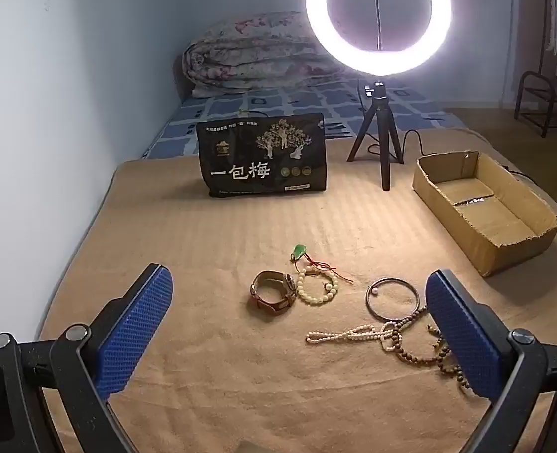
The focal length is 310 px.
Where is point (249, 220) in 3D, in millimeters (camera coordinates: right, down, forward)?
(-50, -10, 525)

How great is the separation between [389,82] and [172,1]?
3.429 ft

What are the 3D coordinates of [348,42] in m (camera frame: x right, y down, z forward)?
(0.119, -0.312, 0.446)

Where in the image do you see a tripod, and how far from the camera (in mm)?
[384,125], 530 mm

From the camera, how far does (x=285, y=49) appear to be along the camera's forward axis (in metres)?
1.10

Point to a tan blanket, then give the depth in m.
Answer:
[220,391], 0.299 m

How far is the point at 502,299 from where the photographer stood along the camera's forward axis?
12.97 inches

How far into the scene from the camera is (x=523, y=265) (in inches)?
14.23

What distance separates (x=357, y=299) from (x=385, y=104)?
1.196ft

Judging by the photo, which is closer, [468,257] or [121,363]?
[121,363]

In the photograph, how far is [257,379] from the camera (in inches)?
12.20

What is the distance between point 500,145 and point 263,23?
1.39 metres

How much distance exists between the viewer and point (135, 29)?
70.1cm

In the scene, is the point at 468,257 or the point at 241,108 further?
the point at 241,108

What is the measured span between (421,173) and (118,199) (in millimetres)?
606

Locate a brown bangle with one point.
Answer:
(273, 292)

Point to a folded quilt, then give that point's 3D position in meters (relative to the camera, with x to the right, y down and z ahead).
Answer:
[255, 55], at (-0.102, -0.691, 1.106)

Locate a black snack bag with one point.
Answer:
(263, 155)

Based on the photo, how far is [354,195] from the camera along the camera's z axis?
0.55m

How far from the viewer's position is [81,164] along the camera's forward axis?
1.717ft

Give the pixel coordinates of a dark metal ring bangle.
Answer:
(392, 298)

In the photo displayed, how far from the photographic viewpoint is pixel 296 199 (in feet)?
1.84

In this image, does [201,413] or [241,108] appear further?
[241,108]
